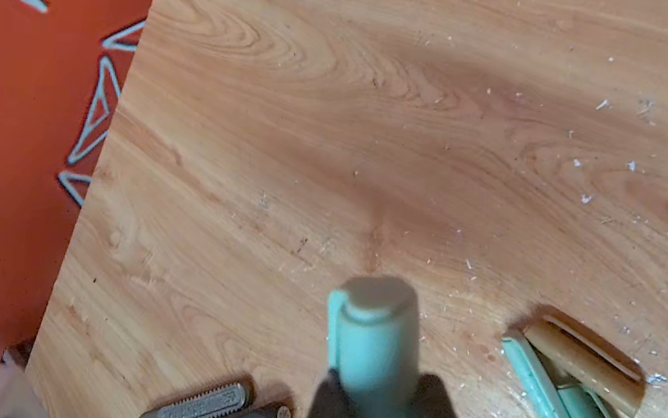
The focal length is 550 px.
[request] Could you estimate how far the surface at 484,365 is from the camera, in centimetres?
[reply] Somewhere near 31.8 cm.
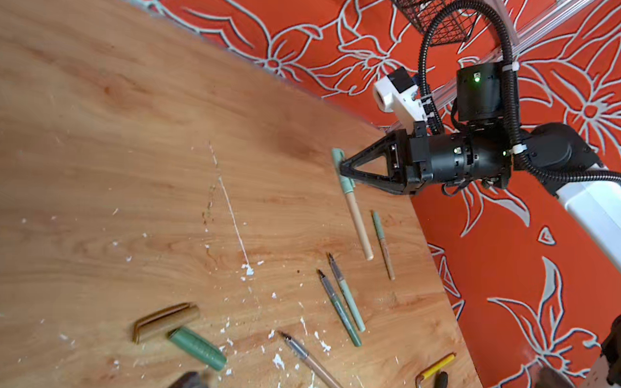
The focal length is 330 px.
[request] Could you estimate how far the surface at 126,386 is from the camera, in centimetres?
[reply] Somewhere near 29.8 cm.
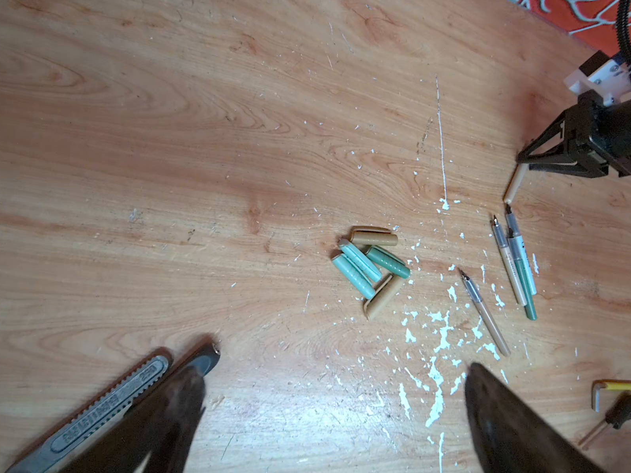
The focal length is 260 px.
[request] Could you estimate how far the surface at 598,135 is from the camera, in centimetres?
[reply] Somewhere near 28.8 cm.
